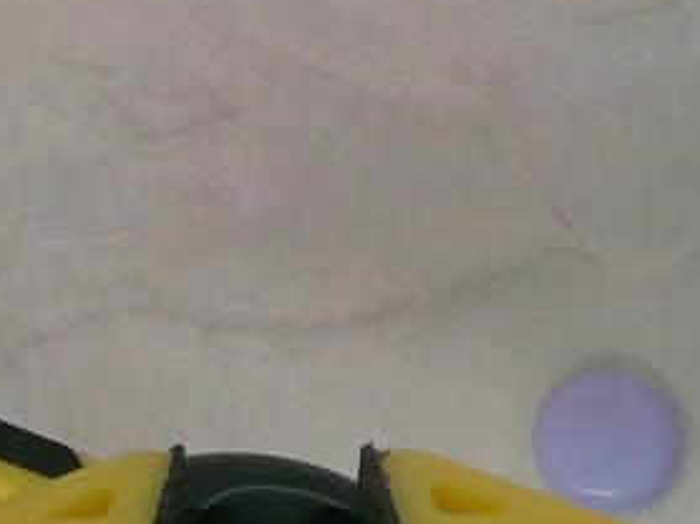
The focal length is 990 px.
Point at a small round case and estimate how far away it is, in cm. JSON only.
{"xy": [613, 434], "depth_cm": 34.4}
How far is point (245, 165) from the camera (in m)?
0.511
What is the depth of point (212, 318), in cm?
46.8
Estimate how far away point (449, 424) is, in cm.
39.0
